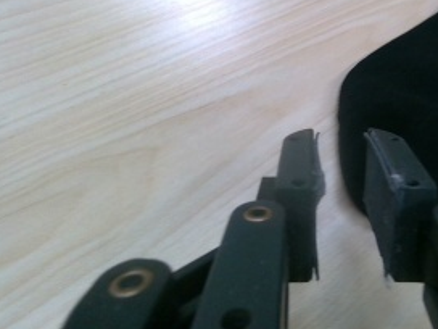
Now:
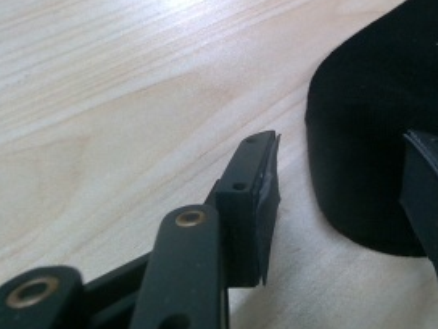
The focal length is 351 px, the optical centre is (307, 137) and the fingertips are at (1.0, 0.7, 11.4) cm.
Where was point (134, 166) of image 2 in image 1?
[199, 174]
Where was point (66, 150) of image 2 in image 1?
[140, 159]
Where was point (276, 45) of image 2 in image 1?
[318, 70]
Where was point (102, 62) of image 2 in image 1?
[166, 81]
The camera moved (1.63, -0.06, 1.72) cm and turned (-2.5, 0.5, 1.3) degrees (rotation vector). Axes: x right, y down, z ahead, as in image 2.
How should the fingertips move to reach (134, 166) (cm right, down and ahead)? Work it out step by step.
Same point in image 1: (199, 174)
Lens distortion: small
Without the rotation = (199, 174) rotated by (2.5, -0.5, -1.3) degrees = (197, 161)
Parallax in x = 197 - 134 = 63 px
Pixels from centre = 197 - 307 = -110 px
Depth = (focal length × move right - pixels from centre × move ahead) / parallax = (351 × 1.63 - (-110) × 1.72) / 63 = (572.13 - (-189.2)) / 63 = 761.33 / 63 = 12.1 cm
Right of the camera = (x - centre x) × depth / focal length = (134 - 307) × 12.1 / 351 = -6.0 cm
Down from the camera = (y - centre y) × depth / focal length = (166 - 137) × 12.1 / 351 = 1.0 cm
From the fingertips = (right, down, depth) - fingertips = (-6.0, 1.0, 12.1) - (1.0, 0.7, 11.4) = (-7.0, 0.3, 0.7) cm
If I closed now, would that point be between the fingertips? no
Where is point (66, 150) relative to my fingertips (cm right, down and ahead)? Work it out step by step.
Same point in image 1: (140, 159)
Lens distortion: small
Without the rotation = (140, 159) rotated by (2.5, -0.5, -1.3) degrees = (137, 148)
Parallax in x = 137 - 66 = 71 px
Pixels from centre = 137 - 307 = -170 px
Depth = (focal length × move right - pixels from centre × move ahead) / parallax = (351 × 1.63 - (-170) × 1.72) / 71 = (572.13 - (-292.4)) / 71 = 864.53 / 71 = 12.2 cm
Right of the camera = (x - centre x) × depth / focal length = (66 - 307) × 12.2 / 351 = -8.4 cm
Down from the camera = (y - centre y) × depth / focal length = (150 - 137) × 12.2 / 351 = 0.5 cm
From the fingertips = (right, down, depth) - fingertips = (-8.4, 0.5, 12.2) - (1.0, 0.7, 11.4) = (-9.4, -0.2, 0.8) cm
If I closed now, would that point be between the fingertips? no
